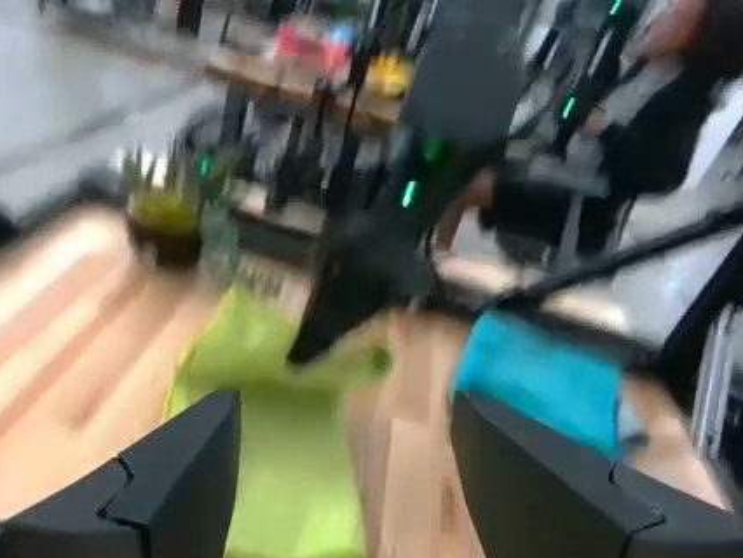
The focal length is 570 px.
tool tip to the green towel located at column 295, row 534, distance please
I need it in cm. 29.5 cm
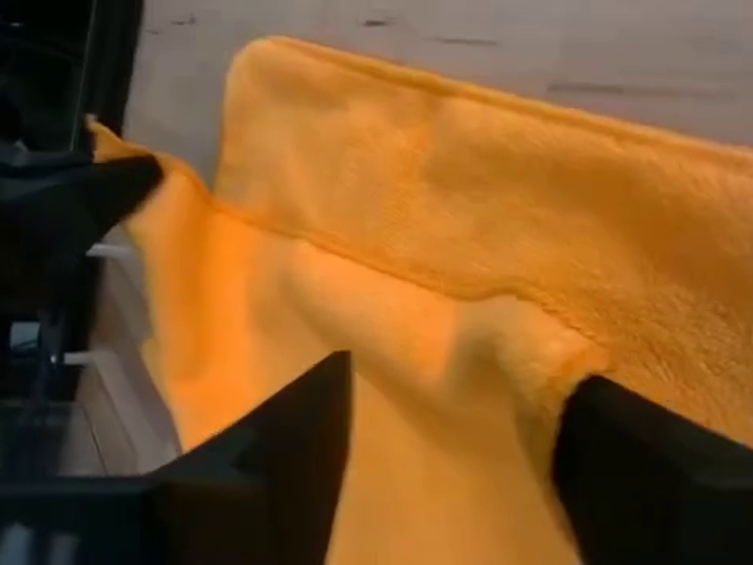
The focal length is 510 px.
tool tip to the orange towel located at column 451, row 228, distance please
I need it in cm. 5.8 cm
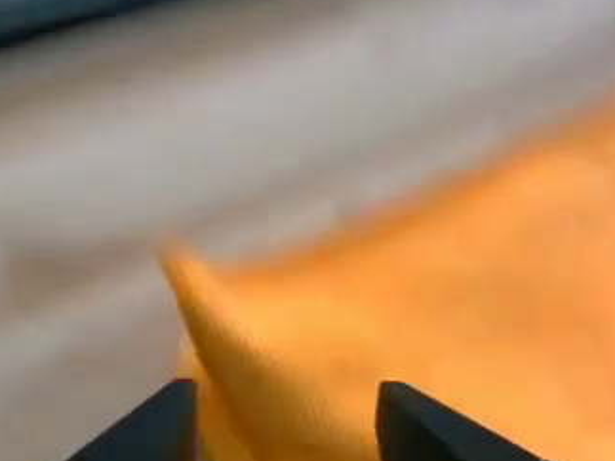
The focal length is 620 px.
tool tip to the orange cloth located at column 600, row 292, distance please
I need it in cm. 19.8 cm
